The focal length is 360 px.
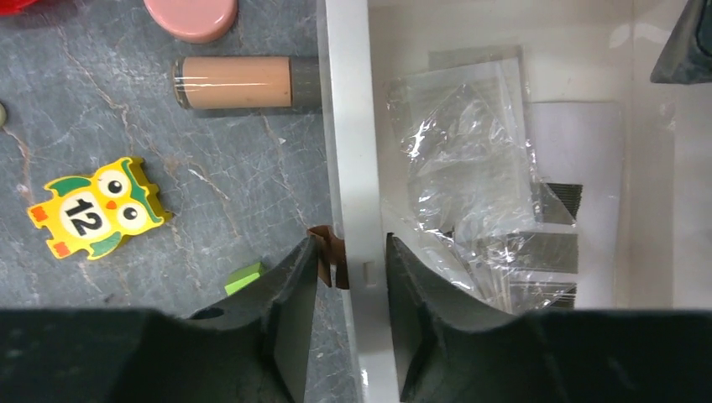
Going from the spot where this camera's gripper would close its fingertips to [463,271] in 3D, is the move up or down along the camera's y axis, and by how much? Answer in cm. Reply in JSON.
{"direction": "down", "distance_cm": 2.2}

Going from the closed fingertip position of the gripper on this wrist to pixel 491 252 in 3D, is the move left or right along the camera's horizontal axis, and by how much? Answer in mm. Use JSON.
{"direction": "right", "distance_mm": 77}

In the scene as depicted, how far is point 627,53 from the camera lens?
0.199 m

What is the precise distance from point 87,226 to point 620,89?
0.328 meters

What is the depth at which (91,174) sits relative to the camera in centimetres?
24.0

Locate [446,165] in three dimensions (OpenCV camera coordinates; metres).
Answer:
(0.049, -0.020, 0.194)

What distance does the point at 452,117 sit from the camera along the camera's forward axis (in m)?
0.191

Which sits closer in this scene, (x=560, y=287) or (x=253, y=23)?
(x=560, y=287)

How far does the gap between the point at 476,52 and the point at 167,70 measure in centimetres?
19.6

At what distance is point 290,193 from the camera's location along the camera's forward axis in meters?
0.265

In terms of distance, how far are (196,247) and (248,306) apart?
0.666 ft

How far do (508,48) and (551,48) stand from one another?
24 millimetres

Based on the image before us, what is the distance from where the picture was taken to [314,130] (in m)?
0.262

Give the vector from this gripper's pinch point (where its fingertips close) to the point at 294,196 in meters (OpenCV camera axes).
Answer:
(-0.042, -0.022, 0.116)

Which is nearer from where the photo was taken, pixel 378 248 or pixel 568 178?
pixel 378 248

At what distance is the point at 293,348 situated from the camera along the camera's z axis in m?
0.081

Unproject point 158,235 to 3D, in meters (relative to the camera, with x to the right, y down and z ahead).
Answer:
(-0.137, 0.023, 0.253)

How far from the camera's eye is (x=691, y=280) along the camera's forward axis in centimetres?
19.7

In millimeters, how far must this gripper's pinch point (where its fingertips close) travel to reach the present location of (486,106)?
107

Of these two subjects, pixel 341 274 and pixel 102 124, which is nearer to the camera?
pixel 341 274

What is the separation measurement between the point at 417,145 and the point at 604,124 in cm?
10.7

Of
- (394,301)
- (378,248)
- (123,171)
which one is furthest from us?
(123,171)

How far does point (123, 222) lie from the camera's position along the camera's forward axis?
0.231 metres

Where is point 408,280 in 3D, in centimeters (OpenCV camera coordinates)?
(1.4, 2.1, 9.6)

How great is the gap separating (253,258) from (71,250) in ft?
0.368

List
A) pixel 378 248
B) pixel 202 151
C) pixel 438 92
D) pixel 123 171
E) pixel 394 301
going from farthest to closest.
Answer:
pixel 202 151 > pixel 123 171 > pixel 438 92 > pixel 378 248 > pixel 394 301

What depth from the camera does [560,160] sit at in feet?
0.654
